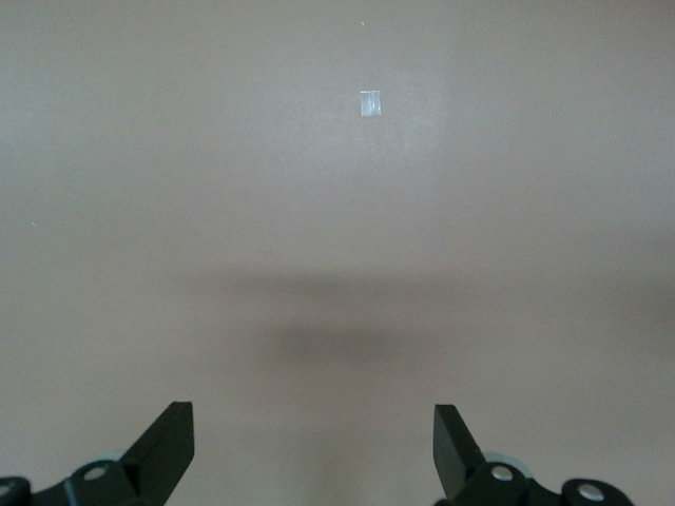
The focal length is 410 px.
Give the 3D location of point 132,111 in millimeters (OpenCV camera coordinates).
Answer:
(-265, -186, 515)

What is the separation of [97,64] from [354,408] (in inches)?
22.35

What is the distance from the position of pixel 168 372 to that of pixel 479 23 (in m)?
0.62

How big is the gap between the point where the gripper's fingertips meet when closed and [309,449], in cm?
49.6

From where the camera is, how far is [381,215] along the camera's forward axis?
1.746 ft

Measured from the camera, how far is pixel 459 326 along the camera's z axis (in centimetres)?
55.9

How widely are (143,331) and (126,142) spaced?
0.26 metres

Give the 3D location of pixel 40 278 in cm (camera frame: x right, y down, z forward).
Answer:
(-41.8, 3.0, 56.5)

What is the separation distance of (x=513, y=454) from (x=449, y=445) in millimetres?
568

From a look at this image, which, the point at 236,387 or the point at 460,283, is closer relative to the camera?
the point at 460,283

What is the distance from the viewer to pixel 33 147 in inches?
20.80

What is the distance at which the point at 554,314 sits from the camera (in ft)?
1.81

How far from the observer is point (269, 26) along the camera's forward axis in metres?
0.49

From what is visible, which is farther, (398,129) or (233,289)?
(233,289)

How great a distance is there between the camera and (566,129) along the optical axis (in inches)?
19.81

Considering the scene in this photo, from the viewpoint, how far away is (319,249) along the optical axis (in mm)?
544

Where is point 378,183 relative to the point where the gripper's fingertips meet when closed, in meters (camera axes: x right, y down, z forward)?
(0.058, -0.157, 0.360)

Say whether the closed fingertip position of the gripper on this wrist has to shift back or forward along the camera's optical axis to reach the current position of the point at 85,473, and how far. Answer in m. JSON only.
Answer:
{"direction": "back", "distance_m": 0.063}

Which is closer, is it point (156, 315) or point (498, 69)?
point (498, 69)

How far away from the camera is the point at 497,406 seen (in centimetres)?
58.1

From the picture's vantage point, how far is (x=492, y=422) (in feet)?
1.92

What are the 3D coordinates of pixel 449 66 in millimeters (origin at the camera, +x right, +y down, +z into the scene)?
(132, -231, 493)

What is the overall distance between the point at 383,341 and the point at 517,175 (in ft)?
0.92

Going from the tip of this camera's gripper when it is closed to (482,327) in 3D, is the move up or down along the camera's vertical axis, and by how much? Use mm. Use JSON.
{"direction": "down", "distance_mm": 33}

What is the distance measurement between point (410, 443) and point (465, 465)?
1.750 feet
